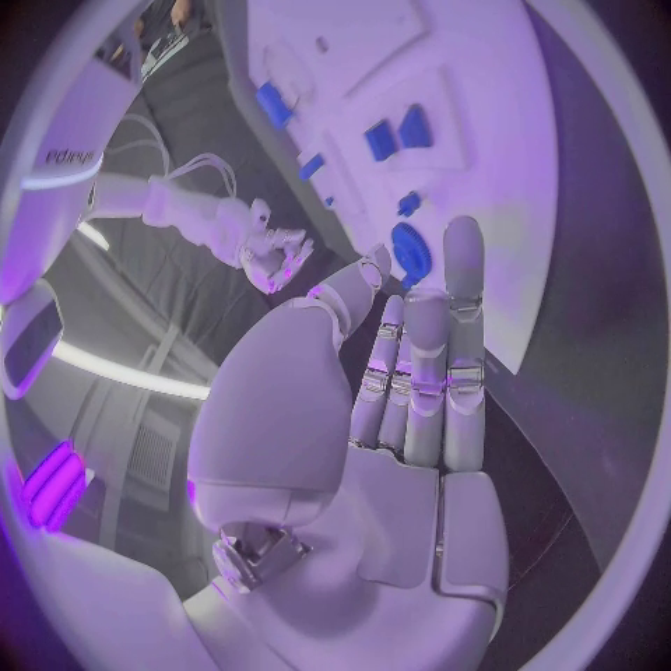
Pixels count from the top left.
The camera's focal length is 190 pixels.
**Question:** Compute the depth of the surface at column 424, row 269 in camera coordinates. (in mm) Use a full sentence.
**Answer:** The surface at column 424, row 269 lies at roughly 189 mm from the camera.

**Question:** what is distance of the surface at column 291, row 144 to the camera
(in mm) Use a full sentence.
**Answer:** The z-distance from the camera to the surface at column 291, row 144 is 333 mm.

**Question:** Taking 1600 mm as the threshold, is the surface at column 221, row 271 beyond it from the camera?
**Answer:** nope

**Question:** How far away from the viewer does the surface at column 499, row 298 sit? (in mm) Use a full sentence.
**Answer:** The depth at the surface at column 499, row 298 is 124 mm.

